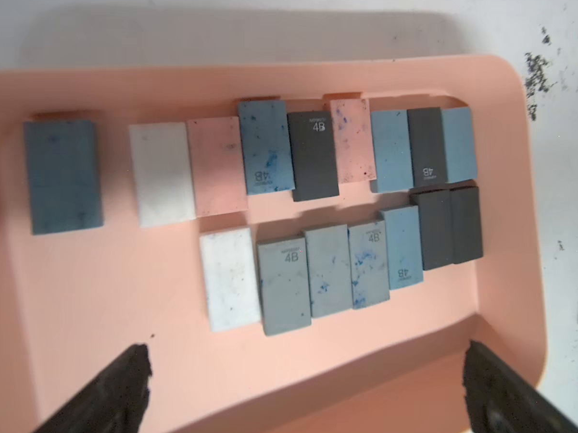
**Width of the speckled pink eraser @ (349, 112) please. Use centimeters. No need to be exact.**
2 centimeters

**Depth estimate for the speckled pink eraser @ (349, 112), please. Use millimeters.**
182 millimeters

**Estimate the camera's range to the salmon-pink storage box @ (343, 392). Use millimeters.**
192 millimeters

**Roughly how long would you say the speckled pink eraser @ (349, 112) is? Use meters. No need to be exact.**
0.04 meters

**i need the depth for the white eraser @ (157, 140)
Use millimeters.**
150 millimeters

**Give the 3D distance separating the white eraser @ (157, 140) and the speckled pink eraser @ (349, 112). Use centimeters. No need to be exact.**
10 centimeters

